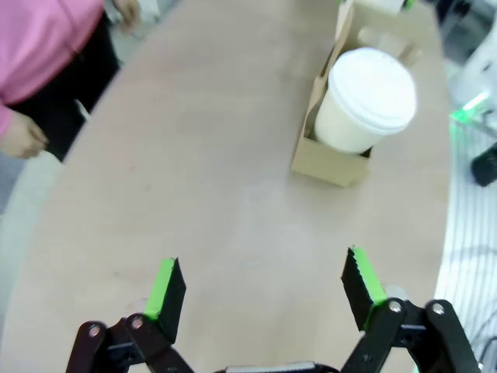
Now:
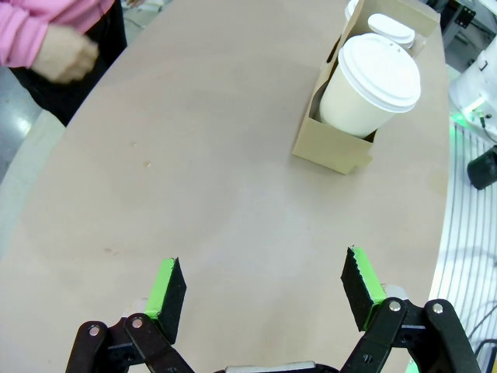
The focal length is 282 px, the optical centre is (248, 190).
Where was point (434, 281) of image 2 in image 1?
[439, 282]
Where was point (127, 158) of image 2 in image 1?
[131, 182]
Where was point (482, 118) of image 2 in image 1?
[483, 114]
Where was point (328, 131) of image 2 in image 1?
[323, 149]
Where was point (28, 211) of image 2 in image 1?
[38, 238]
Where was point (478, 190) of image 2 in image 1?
[483, 187]
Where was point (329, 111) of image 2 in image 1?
[324, 131]
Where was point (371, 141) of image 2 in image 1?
[367, 156]
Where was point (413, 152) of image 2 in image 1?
[413, 159]
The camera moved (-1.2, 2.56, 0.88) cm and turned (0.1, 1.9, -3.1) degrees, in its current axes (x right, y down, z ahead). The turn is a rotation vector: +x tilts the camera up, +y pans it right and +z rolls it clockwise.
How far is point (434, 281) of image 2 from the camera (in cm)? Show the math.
Match in image 1: (439, 282)
Lens distortion: too large to triangulate
Depth ~ 47.9 cm
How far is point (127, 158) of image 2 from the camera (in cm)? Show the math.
Match in image 1: (131, 182)
Lens distortion: too large to triangulate
Depth ~ 37.7 cm
